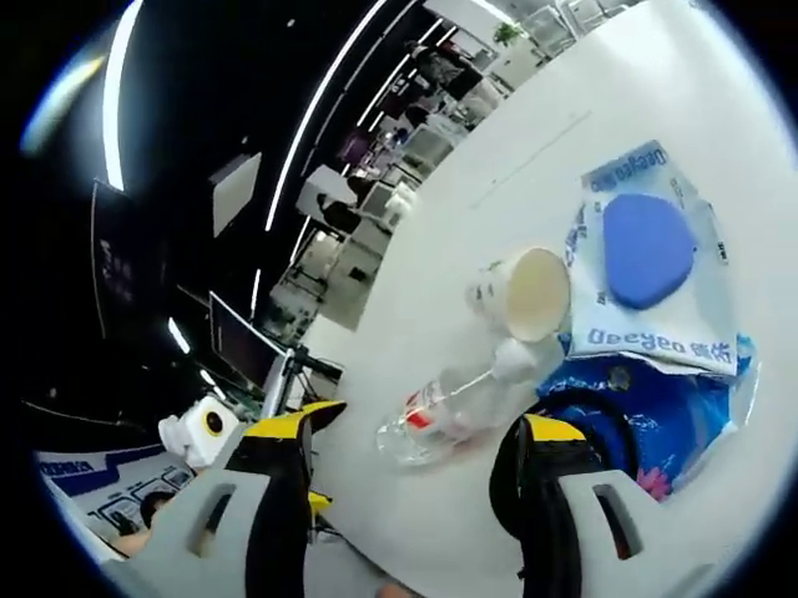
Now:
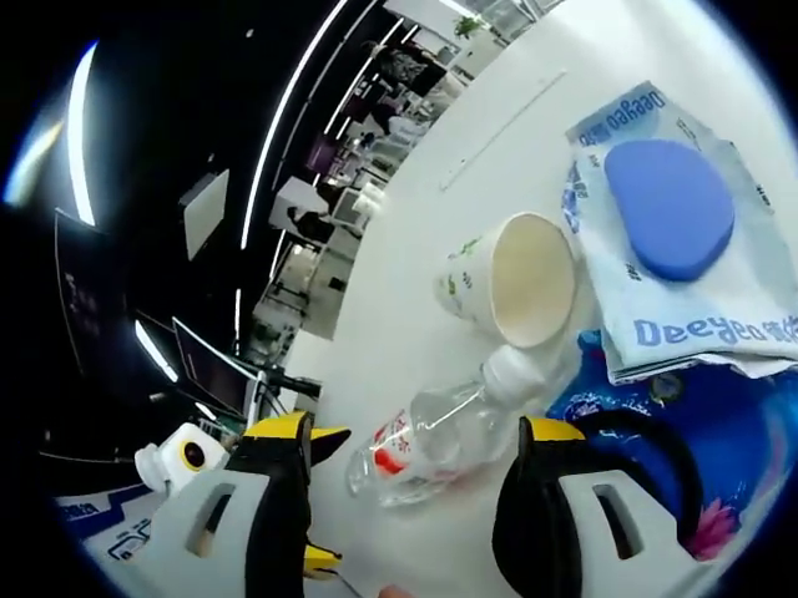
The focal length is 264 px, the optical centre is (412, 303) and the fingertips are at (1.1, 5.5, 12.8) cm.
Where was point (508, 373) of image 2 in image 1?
[512, 359]
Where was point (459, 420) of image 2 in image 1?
[471, 393]
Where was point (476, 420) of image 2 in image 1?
[484, 394]
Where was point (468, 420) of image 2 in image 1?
[477, 394]
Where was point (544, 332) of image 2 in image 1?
[542, 332]
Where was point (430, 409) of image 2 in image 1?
[454, 380]
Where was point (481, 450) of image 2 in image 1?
[486, 418]
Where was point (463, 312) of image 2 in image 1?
[485, 312]
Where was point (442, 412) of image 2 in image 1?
[459, 385]
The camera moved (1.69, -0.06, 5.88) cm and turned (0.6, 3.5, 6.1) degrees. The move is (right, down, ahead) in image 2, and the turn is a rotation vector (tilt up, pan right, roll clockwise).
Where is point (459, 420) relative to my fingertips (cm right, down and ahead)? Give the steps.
Same point in image 1: (471, 393)
Lens distortion: too large to triangulate
Depth by eye ≈ 13.3 cm
Right of the camera ≈ 2.6 cm
Down from the camera ≈ 6.4 cm
From the fingertips = (right, down, depth) − fingertips = (2.6, 6.4, 13.3) − (1.1, 5.5, 12.8) = (1.5, 0.9, 0.5) cm
Would closing now pinch that exact spot? maybe
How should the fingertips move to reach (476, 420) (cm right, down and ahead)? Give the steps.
Same point in image 1: (484, 394)
Lens distortion: too large to triangulate
Depth by eye ≈ 13.6 cm
Right of the camera ≈ 3.7 cm
Down from the camera ≈ 6.6 cm
From the fingertips = (right, down, depth) − fingertips = (3.7, 6.6, 13.6) − (1.1, 5.5, 12.8) = (2.6, 1.1, 0.8) cm
Would closing now pinch that exact spot? maybe
